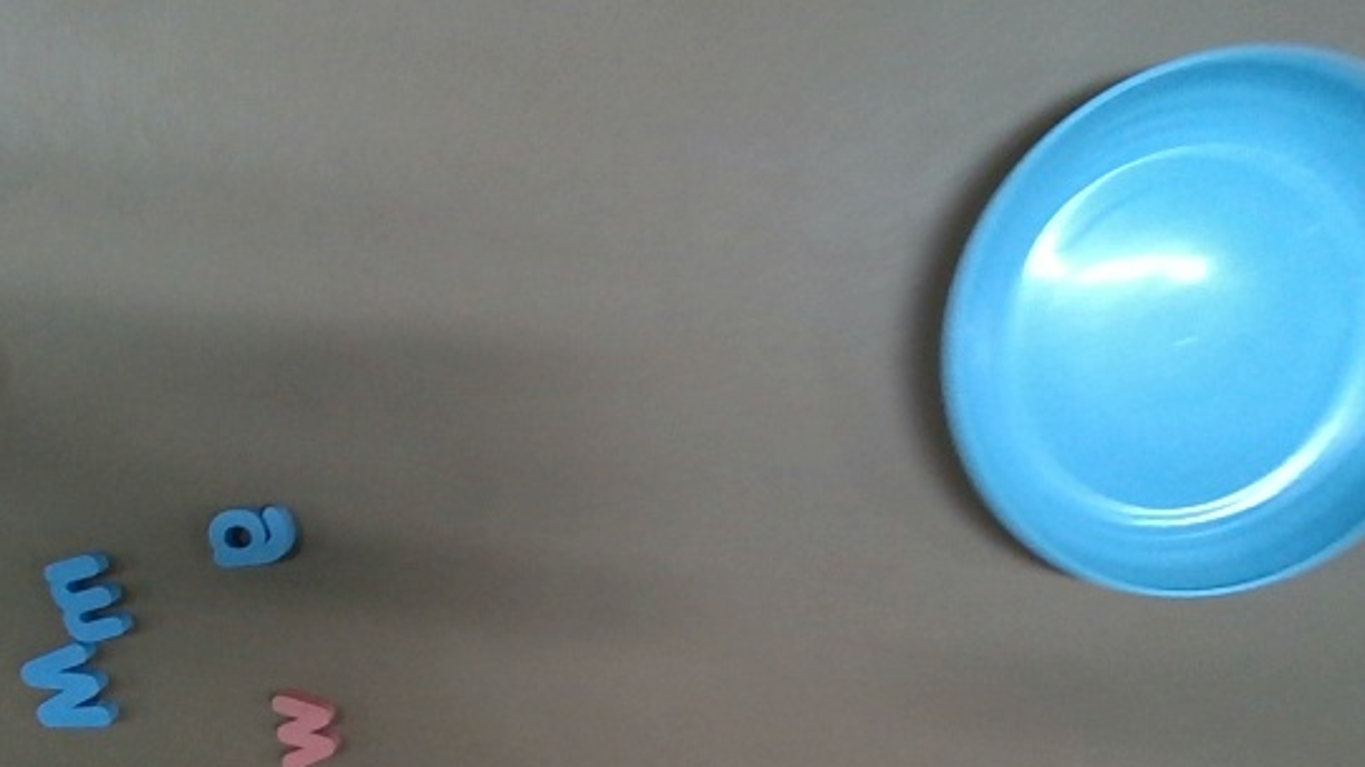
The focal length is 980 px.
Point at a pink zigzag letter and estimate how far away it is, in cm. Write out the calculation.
Position in the image: (314, 712)
Endpoints: (301, 694), (313, 763)
Apparent size = √((313 − 301)² + (763 − 694)²) = 70 px
Real size ≈ 3.2 cm
Distance from the camera = focal length × real size ÷ apparent size = 980 × 3.2 ÷ 70 = 44.8 cm
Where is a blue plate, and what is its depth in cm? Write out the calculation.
Position in the image: (1199, 326)
Endpoints: (1195, 56), (1195, 594)
Apparent size = 594 − 56 = 538 px
Real size ≈ 19.7 cm
Distance from the camera = focal length × real size ÷ apparent size = 980 × 19.7 ÷ 538 = 35.9 cm
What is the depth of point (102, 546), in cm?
40.8
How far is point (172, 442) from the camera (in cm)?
39.7
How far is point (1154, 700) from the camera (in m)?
0.42
